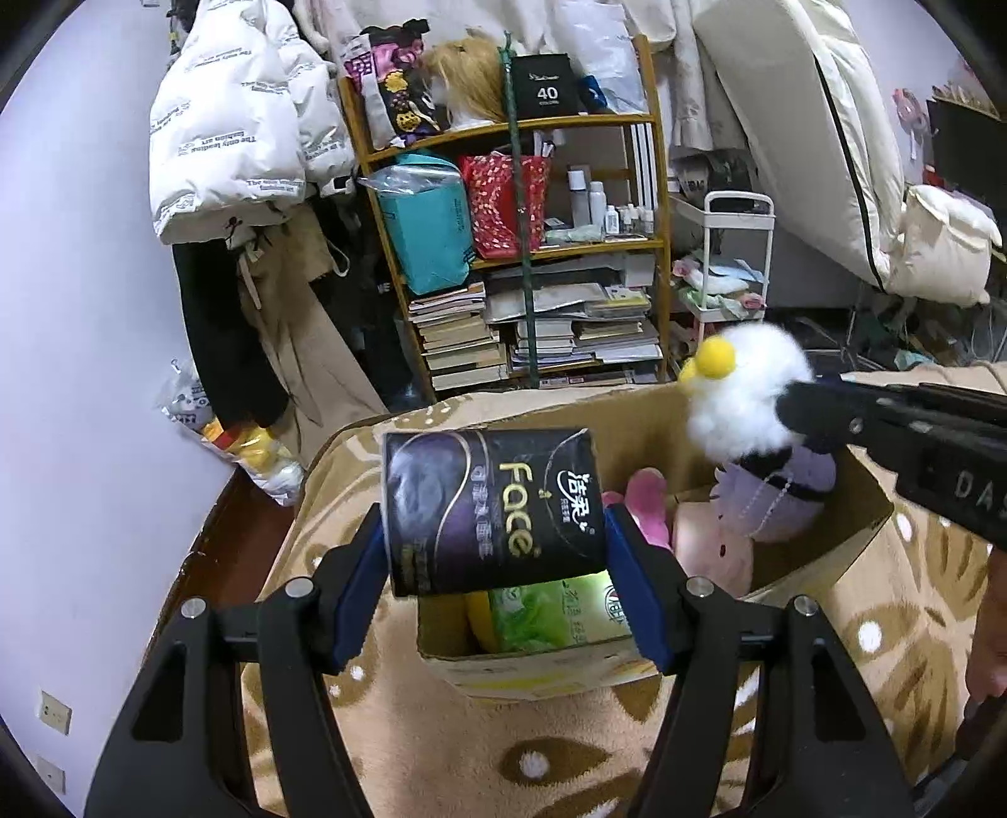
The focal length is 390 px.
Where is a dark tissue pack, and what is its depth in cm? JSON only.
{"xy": [480, 509], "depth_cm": 10.2}
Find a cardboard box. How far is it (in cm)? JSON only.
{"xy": [637, 427], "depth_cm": 24.7}
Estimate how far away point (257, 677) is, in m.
0.216
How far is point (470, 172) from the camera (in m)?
0.758
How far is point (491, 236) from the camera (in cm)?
84.3
